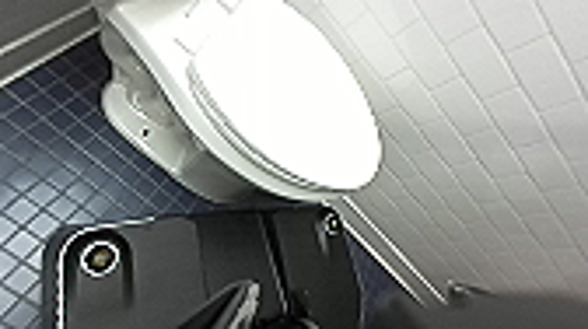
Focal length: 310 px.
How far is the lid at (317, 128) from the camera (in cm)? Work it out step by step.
True span ≈ 40.5 cm
Edge pixels: (221, 32), (370, 181)
Span in pixels = √((370 − 221)² + (181 − 32)²) = 211 px
Depth = focal length × true span / span in pixels = 310 × 40.5 / 211 = 59.5 cm
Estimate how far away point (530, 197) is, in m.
0.800
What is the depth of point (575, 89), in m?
0.592
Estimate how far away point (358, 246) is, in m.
1.289
